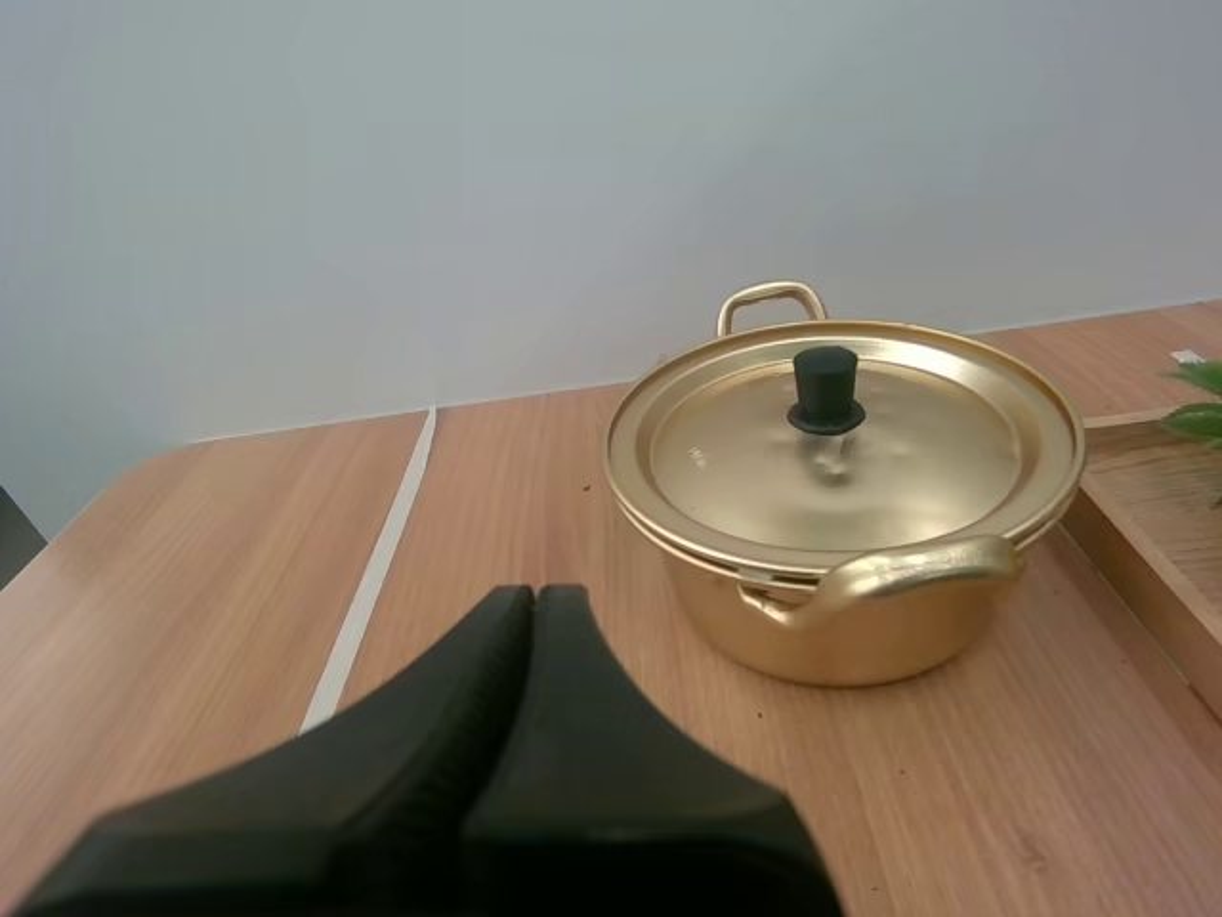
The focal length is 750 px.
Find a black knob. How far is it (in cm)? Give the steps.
Location: (825, 371)
Edge pixels: (826, 346), (826, 434)
Span in pixels = 434 − 346 = 88 px
Actual span ≈ 3.2 cm
Depth = focal length × actual span ÷ span in pixels = 750 × 3.2 ÷ 88 = 27.3 cm
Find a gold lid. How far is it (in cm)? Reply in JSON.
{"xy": [969, 447], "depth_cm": 25.8}
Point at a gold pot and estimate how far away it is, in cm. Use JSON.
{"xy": [842, 486], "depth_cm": 24.9}
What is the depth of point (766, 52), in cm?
39.5
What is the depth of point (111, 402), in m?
0.508
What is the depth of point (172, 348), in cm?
48.7
